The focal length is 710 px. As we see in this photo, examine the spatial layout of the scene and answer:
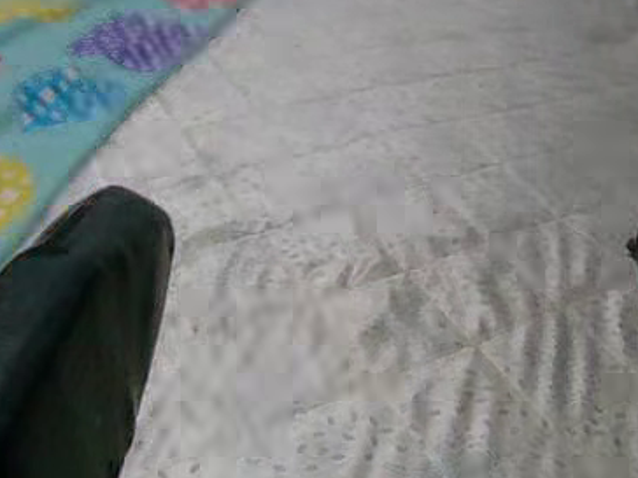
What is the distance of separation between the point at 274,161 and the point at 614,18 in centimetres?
72.2

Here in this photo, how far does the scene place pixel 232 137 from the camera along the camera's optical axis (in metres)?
0.786

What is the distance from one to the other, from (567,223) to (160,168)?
1.379 feet

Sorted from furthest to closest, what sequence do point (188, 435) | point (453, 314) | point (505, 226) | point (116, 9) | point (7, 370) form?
point (116, 9) > point (505, 226) > point (453, 314) > point (188, 435) > point (7, 370)

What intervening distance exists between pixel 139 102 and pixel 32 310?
31.01 inches

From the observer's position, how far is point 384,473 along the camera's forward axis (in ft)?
1.641

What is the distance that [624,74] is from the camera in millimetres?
997

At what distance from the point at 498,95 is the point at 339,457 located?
0.570 meters

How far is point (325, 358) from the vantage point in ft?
1.871

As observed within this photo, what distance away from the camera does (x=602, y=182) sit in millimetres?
786

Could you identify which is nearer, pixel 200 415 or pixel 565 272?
pixel 200 415

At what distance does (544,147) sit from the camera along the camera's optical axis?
2.714 ft

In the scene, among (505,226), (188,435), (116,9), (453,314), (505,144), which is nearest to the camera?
(188,435)

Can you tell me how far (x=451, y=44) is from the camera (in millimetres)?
1006

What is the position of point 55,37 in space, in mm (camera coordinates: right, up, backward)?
(-331, 254, -900)

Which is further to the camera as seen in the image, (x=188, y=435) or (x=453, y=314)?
(x=453, y=314)

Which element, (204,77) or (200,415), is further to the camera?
(204,77)

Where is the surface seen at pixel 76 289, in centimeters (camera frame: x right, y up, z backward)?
(-2.4, -0.5, -7.2)

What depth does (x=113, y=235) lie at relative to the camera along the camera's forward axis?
84 millimetres

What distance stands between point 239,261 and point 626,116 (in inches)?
22.32

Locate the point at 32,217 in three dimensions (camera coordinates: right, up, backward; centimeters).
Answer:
(-25.9, 2.0, -66.0)

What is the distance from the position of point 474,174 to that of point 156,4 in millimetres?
528

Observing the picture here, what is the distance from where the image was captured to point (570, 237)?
70.9cm
